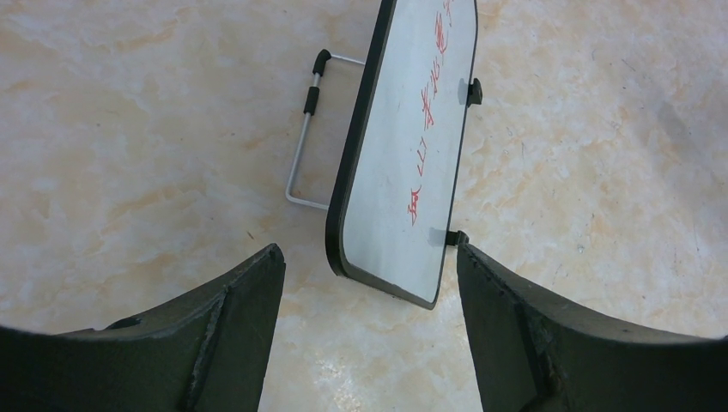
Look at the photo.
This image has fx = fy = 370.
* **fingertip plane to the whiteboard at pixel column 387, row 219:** 3 centimetres
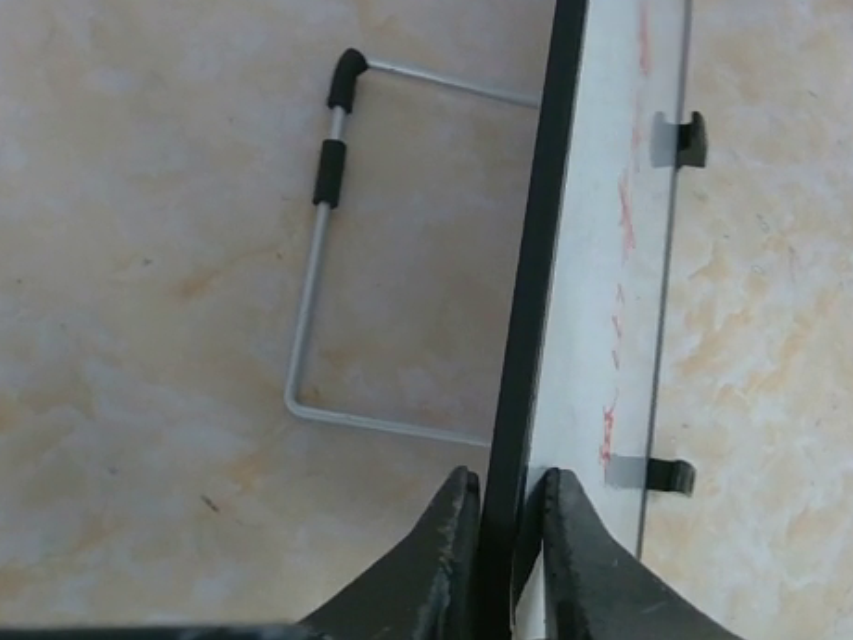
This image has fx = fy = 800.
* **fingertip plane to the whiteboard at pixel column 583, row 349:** 3 centimetres
